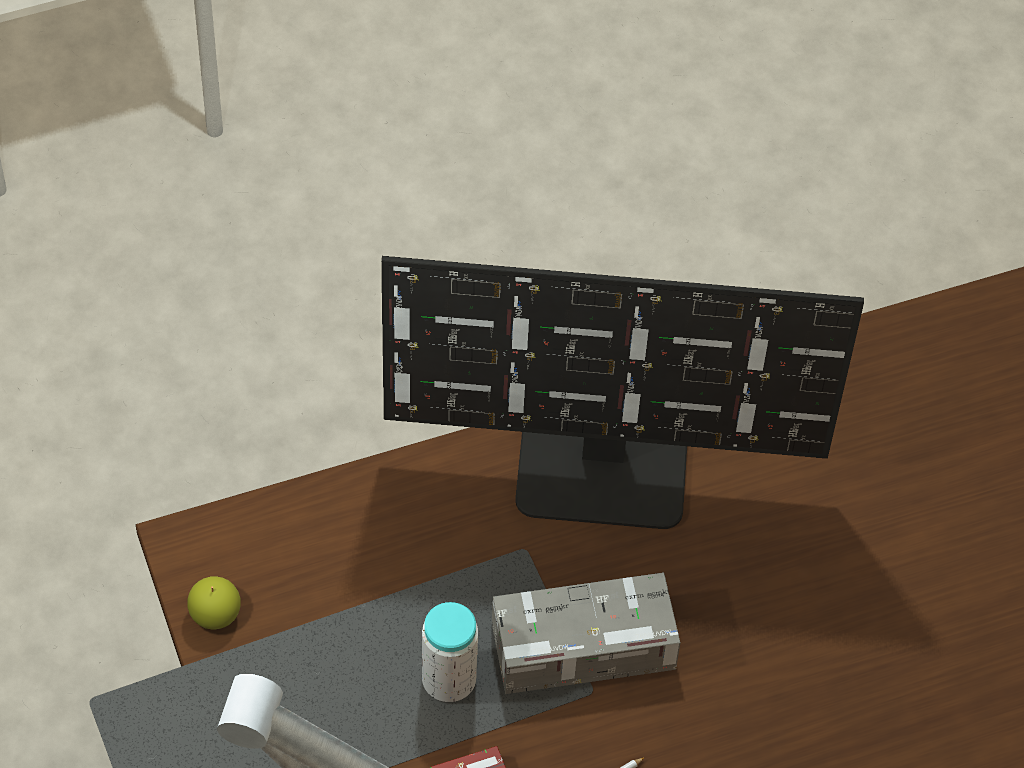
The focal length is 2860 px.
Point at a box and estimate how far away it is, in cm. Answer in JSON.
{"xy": [585, 633], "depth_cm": 356.2}
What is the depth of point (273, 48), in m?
4.99
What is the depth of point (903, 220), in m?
4.83
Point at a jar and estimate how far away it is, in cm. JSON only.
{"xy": [449, 652], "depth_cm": 347.6}
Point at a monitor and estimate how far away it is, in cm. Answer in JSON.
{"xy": [612, 376], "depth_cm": 358.4}
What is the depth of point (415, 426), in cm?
457.6
